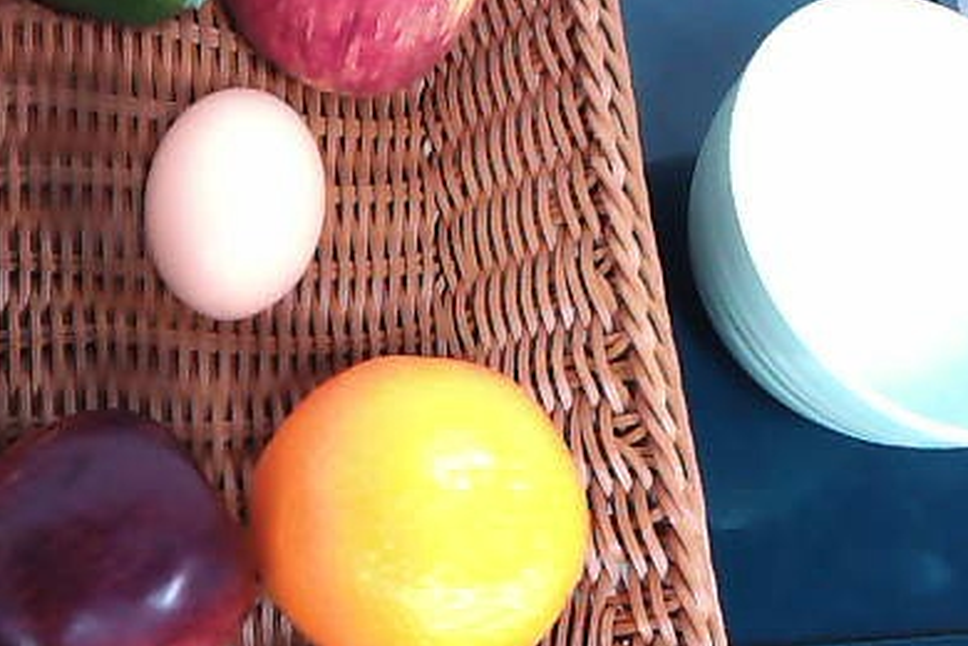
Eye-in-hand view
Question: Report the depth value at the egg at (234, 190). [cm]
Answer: 26.5

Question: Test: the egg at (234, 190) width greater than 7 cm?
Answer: nope

